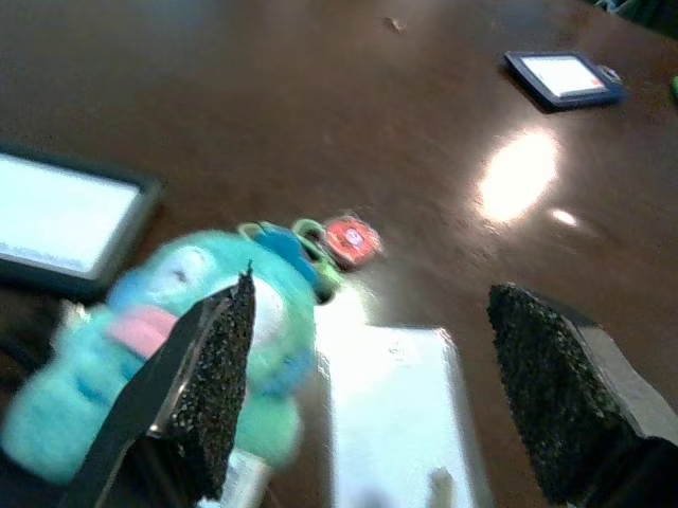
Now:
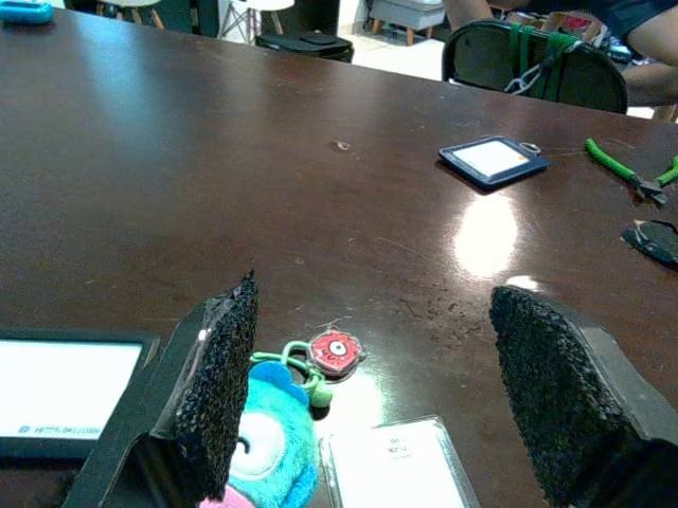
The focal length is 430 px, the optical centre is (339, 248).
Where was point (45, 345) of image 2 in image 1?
[33, 165]
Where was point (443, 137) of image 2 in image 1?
[512, 39]
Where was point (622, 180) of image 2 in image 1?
out of view
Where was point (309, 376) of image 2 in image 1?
[318, 258]
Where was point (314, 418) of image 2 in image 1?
[317, 300]
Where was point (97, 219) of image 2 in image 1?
[110, 44]
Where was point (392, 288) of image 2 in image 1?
[424, 189]
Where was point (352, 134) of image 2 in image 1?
[411, 14]
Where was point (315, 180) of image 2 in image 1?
[360, 56]
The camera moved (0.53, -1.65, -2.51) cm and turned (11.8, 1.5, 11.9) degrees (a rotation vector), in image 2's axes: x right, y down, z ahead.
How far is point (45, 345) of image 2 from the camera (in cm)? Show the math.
Match in image 1: (33, 165)
Lens distortion: small
Corrected for the turn = (33, 165) rotated by (-11.8, -1.5, -11.9) degrees = (15, 320)
Shift in x = 15 − 45 = -30 px
Pixels from centre = 15 − 339 = -324 px
Depth = (focal length × move right − pixels from centre × move ahead) ÷ shift = (430 × 0.53 − (-324) × (-2.51)) ÷ (-30) = (227.9 − 813.24) ÷ (-30) = -585.34 ÷ (-30) = 19.5 cm
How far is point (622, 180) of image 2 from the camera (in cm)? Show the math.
Match in image 1: out of view, so can't triangulate
Depth by eye ≈ 42.5 cm
